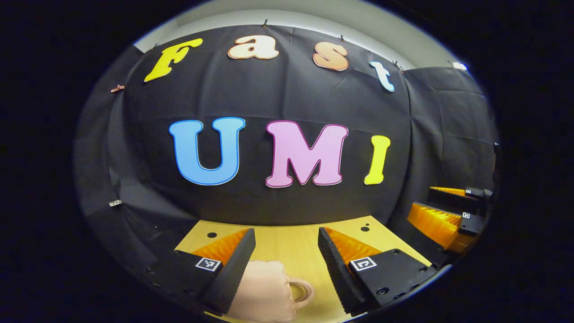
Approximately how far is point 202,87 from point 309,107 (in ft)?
1.605

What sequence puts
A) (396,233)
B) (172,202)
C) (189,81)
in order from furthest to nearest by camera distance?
(396,233) > (172,202) > (189,81)

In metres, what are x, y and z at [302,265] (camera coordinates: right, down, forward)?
(0.048, 0.468, 0.456)

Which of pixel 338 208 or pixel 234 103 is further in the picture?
pixel 338 208

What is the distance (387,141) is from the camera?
67.2 cm

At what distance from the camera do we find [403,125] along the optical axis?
68.6 centimetres

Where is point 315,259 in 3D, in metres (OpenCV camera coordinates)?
(0.107, 0.462, 0.494)

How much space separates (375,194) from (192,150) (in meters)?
0.970

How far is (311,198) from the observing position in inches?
26.51

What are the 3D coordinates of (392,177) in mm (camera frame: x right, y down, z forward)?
(627, 89, 727)

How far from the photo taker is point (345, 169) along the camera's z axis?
65.2 centimetres

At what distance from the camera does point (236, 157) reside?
0.553m

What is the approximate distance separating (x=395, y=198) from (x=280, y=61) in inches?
44.65

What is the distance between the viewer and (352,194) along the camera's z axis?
70.2 centimetres

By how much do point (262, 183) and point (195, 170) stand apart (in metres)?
0.303

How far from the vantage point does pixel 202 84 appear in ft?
1.503

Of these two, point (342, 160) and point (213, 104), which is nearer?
point (213, 104)

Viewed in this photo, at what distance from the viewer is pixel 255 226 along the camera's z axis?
737 mm

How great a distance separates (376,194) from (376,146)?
319mm

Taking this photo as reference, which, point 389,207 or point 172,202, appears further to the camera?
point 389,207

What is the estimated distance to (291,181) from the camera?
24.56 inches

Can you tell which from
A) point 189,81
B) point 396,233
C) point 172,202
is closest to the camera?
point 189,81

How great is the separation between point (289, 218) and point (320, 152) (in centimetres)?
41.7
